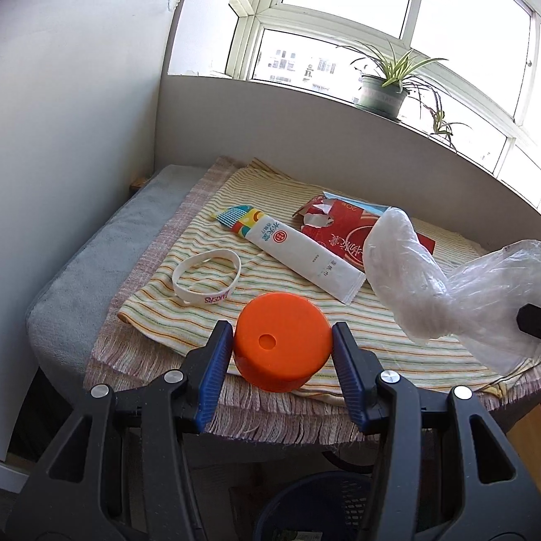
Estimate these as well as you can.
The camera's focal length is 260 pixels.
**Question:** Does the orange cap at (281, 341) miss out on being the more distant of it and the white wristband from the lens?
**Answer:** yes

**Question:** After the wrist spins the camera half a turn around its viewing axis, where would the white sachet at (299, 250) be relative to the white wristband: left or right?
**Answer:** left

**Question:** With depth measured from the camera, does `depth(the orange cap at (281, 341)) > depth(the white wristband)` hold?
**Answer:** no

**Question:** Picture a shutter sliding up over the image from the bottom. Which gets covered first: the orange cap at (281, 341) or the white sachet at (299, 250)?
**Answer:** the orange cap

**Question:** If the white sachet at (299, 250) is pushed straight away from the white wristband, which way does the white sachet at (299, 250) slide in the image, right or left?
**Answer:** right

